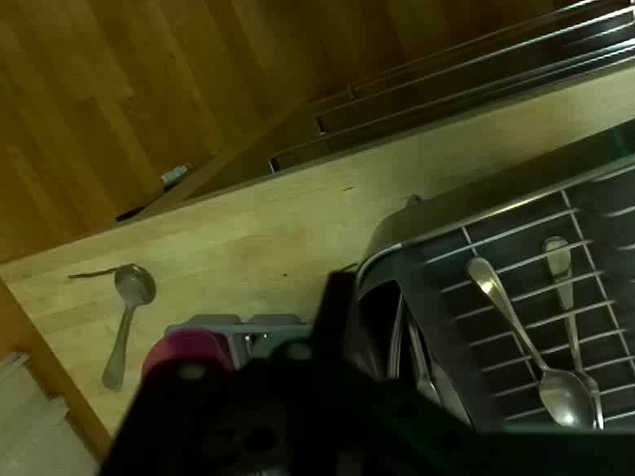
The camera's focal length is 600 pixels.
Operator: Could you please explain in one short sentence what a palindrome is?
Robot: A palindrome is a word or phrase that reads the same forwards and backwards.
Operator: Which one is farther, camera-wise: the spoon seen at 565,398 or the spot at 529,15? Reply in plain English.
Robot: Between the spoon seen at 565,398 and the spot at 529,15, the more distant from the lens is the spot at 529,15.
Operator: So how far is the spot at 609,413 from the spot at 104,198? Reply in plain English.
Robot: The distance separating the spot at 609,413 and the spot at 104,198 is roughly 1.537m.
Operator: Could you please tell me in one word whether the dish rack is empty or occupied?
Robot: Occupied
Operator: what's the real distance the dish rack seen at 545,171 to the spoon seen at 565,398
Reply in plain English.
Robot: As the crow flies, the dish rack seen at 545,171 to the spoon seen at 565,398 is 0.212m.
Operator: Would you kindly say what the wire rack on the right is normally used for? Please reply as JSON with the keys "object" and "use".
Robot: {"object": "dish rack", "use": "holding washed dishes and cutlery while they dry"}
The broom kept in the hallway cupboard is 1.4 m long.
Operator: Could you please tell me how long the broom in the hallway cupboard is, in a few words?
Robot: It is 1.4 m long.
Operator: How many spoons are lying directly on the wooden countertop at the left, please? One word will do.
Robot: One
